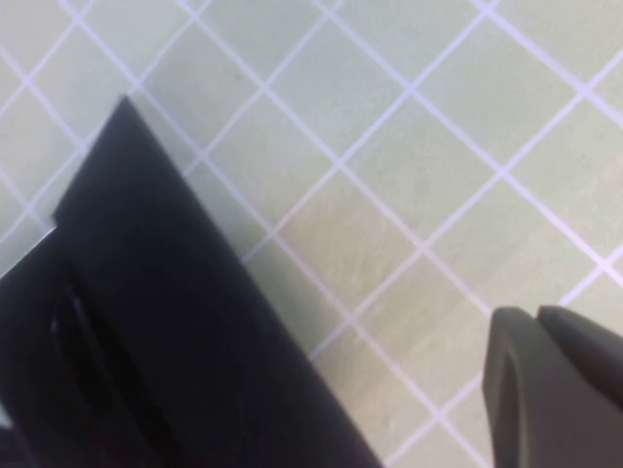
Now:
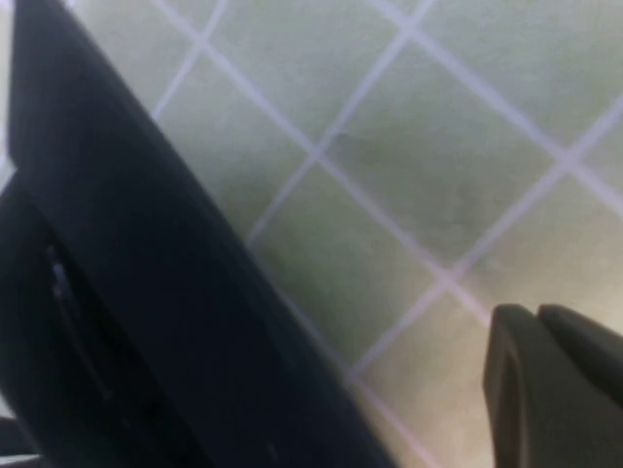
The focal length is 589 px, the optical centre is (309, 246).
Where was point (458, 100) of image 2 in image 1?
[362, 208]
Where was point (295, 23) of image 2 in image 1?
[264, 152]
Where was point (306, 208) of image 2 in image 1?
[260, 269]
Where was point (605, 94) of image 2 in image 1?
[444, 212]
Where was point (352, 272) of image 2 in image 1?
[289, 313]
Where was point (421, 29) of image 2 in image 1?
[343, 165]
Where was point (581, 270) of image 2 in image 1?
[430, 314]
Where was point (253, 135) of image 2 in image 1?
[227, 218]
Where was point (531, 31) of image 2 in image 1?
[404, 174]
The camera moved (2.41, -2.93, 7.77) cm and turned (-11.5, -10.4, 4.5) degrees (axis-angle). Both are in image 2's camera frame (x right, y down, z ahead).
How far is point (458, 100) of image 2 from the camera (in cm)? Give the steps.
In image 1: (362, 208)
Lens distortion: small
Without the rotation = (362, 208) rotated by (11.5, 10.4, -4.5) degrees = (469, 74)
Disparity in y = 74 - 100 = -26 px
Pixels from centre = 74 - 246 = -172 px
Depth = (focal length * move down - pixels from centre * move ahead) / disparity = (589 * (-2.93) - (-172) * 7.77) / (-26) = (-1725.77 - (-1336.44)) / (-26) = -389.33 / (-26) = 15.0 cm
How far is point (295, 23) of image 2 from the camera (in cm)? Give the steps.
In image 1: (264, 152)
Lens distortion: small
Without the rotation = (264, 152) rotated by (11.5, 10.4, -4.5) degrees = (359, 24)
Disparity in x = 359 - 295 = 64 px
Pixels from centre = 359 - 309 = 50 px
Depth = (focal length * move right - pixels from centre * move ahead) / disparity = (589 * 2.41 - 50 * 7.77) / 64 = (1419.49 - 388.5) / 64 = 1030.99 / 64 = 16.1 cm
